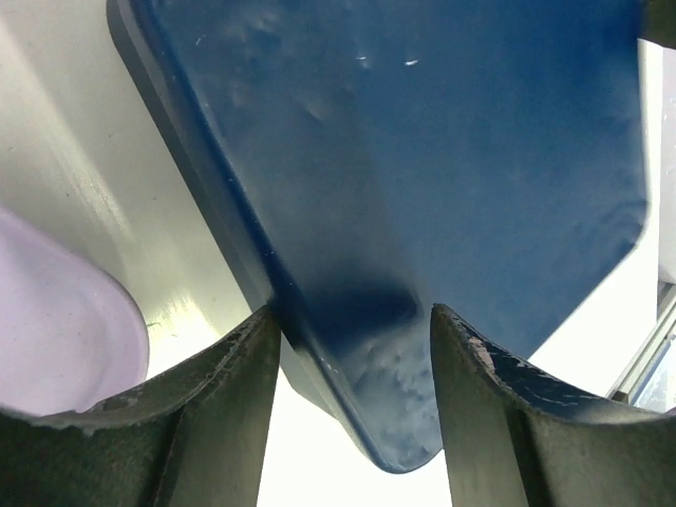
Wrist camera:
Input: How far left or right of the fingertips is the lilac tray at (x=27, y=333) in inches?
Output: 3.7 left
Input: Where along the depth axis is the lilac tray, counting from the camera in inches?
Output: 5.1
